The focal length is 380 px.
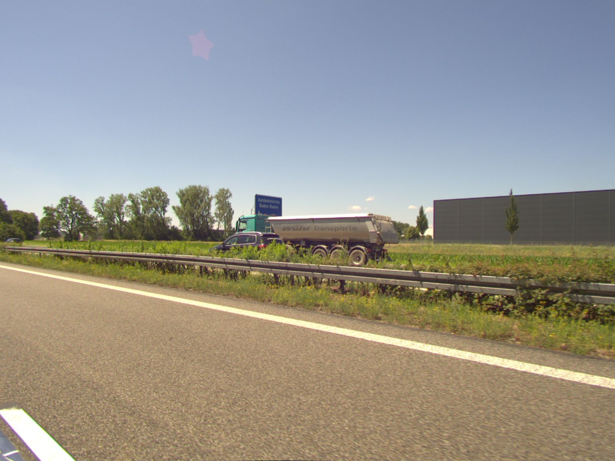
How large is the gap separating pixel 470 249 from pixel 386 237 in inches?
1717

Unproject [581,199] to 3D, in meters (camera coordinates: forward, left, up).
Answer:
(66.51, -45.24, 4.93)

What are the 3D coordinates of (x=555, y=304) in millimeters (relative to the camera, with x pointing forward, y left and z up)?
(6022, -3720, -1076)

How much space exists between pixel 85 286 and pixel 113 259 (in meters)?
4.74

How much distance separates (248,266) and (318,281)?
2.22m

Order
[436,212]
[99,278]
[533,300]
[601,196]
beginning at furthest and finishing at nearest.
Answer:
1. [436,212]
2. [601,196]
3. [99,278]
4. [533,300]

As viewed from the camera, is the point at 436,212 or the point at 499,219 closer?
the point at 499,219

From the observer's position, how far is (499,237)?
73.7 meters

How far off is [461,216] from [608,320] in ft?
250

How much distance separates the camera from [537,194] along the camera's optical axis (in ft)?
230

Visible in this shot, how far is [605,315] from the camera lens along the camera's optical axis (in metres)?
5.95

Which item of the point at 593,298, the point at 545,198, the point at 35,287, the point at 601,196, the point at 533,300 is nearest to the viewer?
the point at 593,298

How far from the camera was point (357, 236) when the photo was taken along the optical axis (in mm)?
22069

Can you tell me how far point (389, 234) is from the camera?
21.0m

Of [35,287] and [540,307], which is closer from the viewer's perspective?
[540,307]

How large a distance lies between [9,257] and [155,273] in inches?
711

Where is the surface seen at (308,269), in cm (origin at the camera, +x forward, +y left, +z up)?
(924, -1, -91)

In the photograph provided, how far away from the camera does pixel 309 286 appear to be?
1022cm

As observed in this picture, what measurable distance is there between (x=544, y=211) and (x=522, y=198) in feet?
14.0

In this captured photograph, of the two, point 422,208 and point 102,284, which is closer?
point 102,284

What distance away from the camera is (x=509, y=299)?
7.22 meters

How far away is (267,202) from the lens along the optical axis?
130 ft

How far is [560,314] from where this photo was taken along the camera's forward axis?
20.3ft
